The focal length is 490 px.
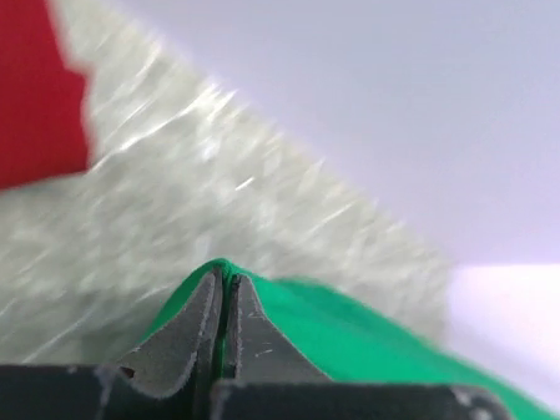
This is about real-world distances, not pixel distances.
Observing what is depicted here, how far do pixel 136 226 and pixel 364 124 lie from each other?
0.995 ft

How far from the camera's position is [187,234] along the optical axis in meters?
0.510

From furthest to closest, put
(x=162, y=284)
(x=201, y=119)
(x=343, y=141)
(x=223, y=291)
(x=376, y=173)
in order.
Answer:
1. (x=376, y=173)
2. (x=343, y=141)
3. (x=201, y=119)
4. (x=162, y=284)
5. (x=223, y=291)

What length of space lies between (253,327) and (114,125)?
0.400 metres

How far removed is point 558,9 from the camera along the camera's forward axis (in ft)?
1.320

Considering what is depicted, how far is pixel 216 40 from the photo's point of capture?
50.5cm

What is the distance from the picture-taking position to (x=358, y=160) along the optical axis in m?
0.692

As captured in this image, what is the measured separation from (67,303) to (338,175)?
1.458 ft

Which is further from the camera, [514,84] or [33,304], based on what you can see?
[514,84]

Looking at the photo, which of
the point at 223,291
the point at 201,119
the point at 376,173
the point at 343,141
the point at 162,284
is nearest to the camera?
the point at 223,291

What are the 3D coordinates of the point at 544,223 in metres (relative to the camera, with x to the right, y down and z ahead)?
(0.409, 0.022, 0.777)

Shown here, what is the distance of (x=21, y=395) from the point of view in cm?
3.1

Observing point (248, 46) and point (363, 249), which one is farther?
point (363, 249)

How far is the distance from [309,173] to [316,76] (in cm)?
17.5

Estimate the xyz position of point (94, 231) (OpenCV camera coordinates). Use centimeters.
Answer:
(-16.7, 1.9, 43.0)

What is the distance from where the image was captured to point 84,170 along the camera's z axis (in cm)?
34.8

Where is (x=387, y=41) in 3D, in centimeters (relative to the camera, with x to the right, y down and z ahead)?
(10.0, -15.7, 46.7)

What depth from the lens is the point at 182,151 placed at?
515 mm

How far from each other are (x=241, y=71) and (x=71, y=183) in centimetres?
23.0

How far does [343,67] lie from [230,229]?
21.4 centimetres

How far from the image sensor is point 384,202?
809 millimetres

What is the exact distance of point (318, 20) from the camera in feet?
1.500

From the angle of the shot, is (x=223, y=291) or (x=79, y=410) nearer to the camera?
(x=79, y=410)
